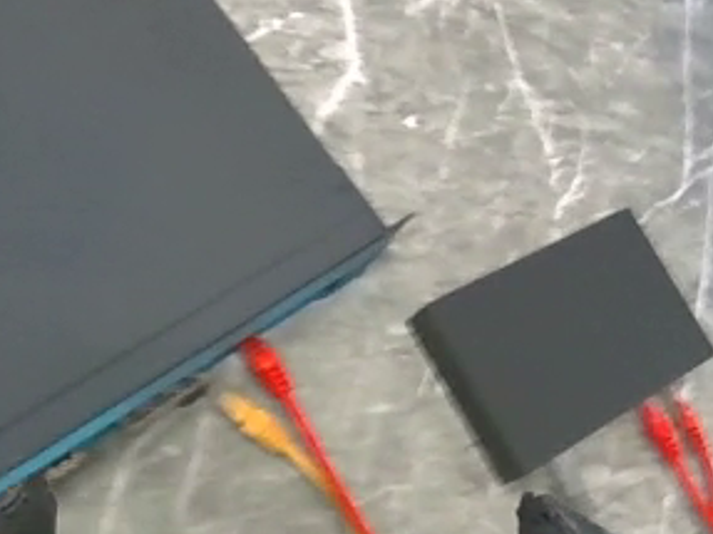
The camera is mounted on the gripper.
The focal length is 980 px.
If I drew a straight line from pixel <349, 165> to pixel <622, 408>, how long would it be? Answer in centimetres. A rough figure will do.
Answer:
about 20 cm
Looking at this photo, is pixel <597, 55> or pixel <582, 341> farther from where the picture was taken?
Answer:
pixel <597, 55>
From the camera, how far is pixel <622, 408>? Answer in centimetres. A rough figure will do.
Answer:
about 52 cm
